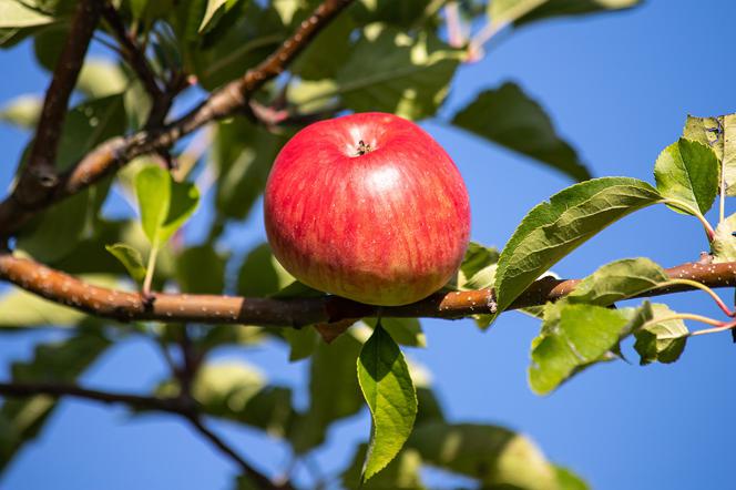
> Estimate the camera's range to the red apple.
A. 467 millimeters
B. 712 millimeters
A
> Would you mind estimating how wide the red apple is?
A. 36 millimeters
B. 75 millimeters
B
